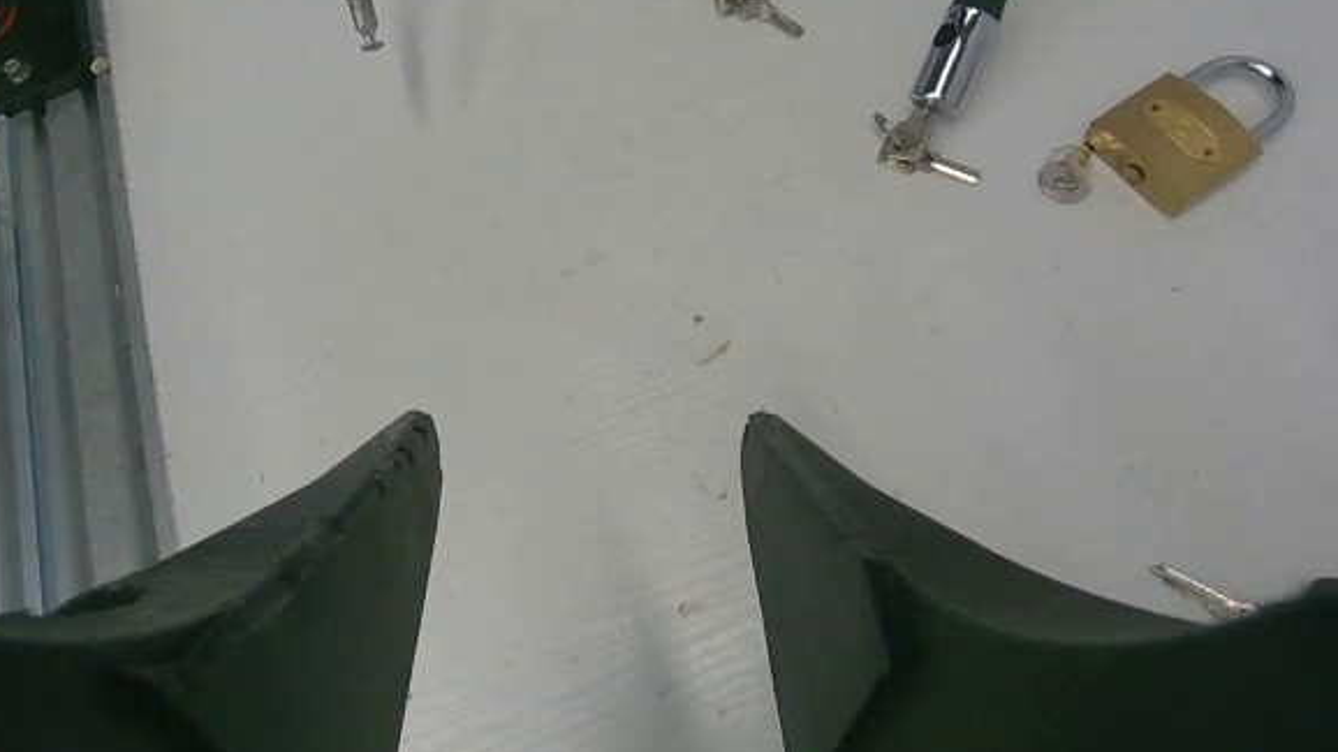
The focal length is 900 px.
width of the padlock in scene: 4.8 cm.
length of the padlock: 7.6 cm.
